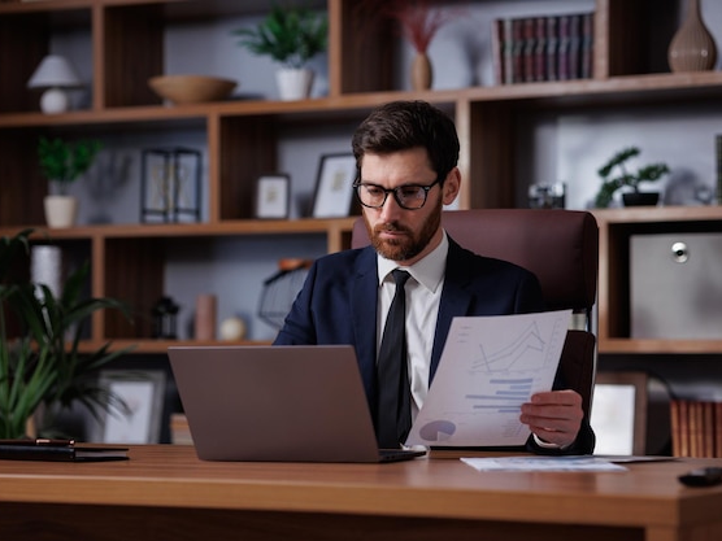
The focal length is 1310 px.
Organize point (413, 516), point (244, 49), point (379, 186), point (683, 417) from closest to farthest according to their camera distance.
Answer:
point (413, 516)
point (379, 186)
point (683, 417)
point (244, 49)

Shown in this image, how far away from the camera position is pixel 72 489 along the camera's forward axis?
5.40 ft

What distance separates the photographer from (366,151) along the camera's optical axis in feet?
7.49

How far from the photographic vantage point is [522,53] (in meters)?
3.70

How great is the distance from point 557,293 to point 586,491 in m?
1.02

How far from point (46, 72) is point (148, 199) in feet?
1.71

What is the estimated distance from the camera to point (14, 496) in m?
1.68

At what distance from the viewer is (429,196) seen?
90.5 inches

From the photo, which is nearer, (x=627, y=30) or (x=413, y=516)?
(x=413, y=516)

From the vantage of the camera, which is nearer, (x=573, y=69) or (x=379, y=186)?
(x=379, y=186)

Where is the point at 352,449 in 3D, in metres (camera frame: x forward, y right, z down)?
(1.77, -0.01, 0.24)

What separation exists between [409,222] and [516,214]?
307mm

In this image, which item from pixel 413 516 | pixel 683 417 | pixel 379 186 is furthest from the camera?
pixel 683 417

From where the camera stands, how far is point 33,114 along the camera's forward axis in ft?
13.6

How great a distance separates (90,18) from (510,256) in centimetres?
236

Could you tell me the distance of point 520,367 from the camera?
5.79 ft

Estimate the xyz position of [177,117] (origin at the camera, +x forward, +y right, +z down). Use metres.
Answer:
(4.02, -0.56, -0.47)

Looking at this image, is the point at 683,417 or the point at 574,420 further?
the point at 683,417

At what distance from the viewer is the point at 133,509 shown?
1.87 meters

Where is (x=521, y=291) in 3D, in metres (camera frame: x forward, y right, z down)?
(2.30, 0.28, 0.04)

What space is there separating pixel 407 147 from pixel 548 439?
0.59 meters

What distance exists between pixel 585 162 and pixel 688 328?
2.04 feet

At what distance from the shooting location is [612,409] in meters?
3.66
